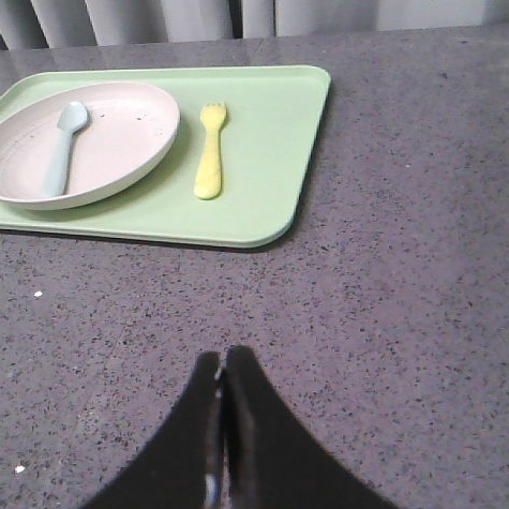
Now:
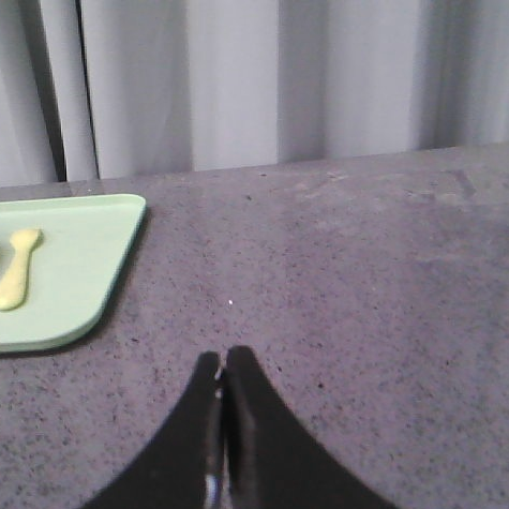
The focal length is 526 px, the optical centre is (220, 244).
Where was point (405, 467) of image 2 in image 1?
out of view
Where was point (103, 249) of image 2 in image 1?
[288, 135]
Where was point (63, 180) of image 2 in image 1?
[239, 36]
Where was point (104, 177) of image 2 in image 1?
[281, 34]
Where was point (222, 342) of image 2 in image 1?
[412, 264]
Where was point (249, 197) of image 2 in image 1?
[445, 75]
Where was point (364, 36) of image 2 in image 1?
out of view
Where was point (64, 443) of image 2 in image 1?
[271, 344]
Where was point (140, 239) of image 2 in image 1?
[325, 125]
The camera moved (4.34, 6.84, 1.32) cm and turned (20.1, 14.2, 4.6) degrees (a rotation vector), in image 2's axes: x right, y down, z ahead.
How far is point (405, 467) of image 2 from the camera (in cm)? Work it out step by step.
Same point in image 1: out of view, so can't triangulate
Estimated depth ≈ 23.8 cm
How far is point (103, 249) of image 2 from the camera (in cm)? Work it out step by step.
Same point in image 1: (288, 135)
Lens distortion: small
Without the rotation = (288, 135) rotated by (-20.1, -14.2, -4.6) degrees = (154, 323)
Parallax in y = 323 - 249 = 74 px
Pixels from centre = 323 - 244 = 79 px
Depth = (focal length × move down - pixels from centre × move ahead) / parallax = (526 × 6.84 - 79 × 1.32) / 74 = (3597.84 - 104.28) / 74 = 3493.56 / 74 = 47.2 cm
